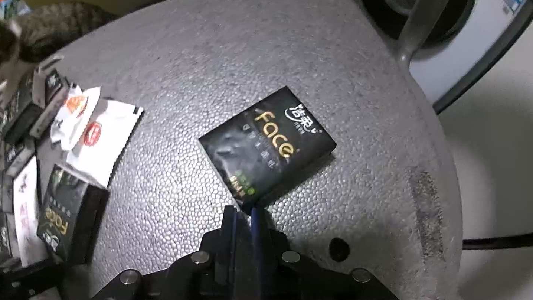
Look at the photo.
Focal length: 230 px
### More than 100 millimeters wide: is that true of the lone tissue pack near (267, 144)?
No.

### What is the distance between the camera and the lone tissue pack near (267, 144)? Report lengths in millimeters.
That's 122 millimeters.

